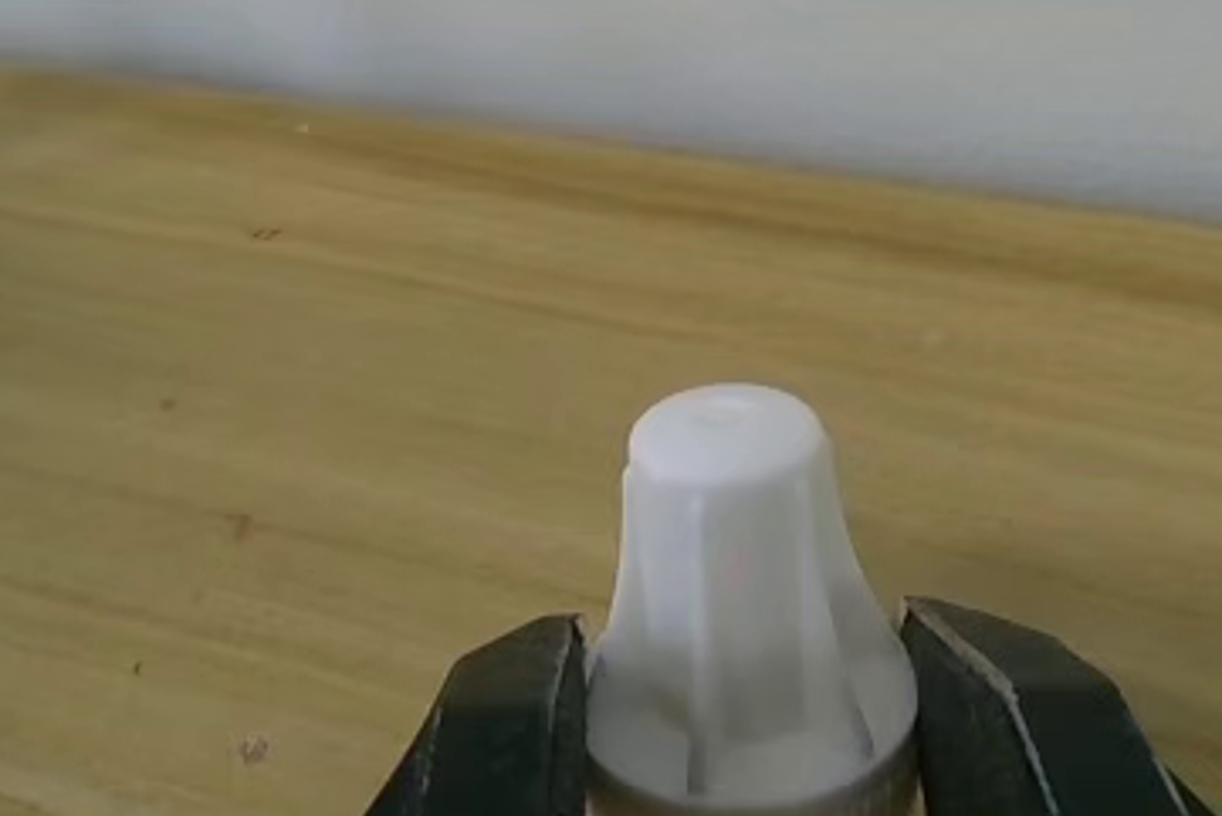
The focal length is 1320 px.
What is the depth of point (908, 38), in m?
0.165
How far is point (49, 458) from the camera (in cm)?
15.0
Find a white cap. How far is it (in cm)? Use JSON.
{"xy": [749, 682], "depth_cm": 8.8}
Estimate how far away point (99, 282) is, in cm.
17.2
